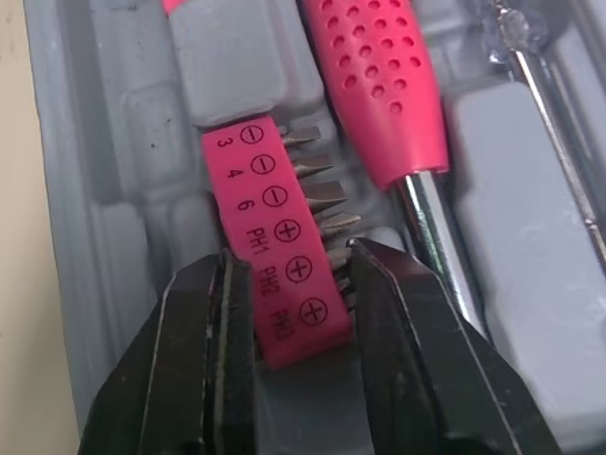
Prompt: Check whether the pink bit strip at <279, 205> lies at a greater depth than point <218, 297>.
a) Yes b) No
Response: a)

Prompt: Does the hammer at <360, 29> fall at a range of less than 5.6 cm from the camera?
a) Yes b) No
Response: b)

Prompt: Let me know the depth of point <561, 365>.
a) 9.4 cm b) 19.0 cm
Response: a)

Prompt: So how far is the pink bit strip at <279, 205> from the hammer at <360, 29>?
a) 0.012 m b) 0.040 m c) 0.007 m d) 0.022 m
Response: b)

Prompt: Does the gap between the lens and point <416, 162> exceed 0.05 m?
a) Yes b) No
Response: a)

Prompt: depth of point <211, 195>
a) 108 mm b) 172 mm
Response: a)

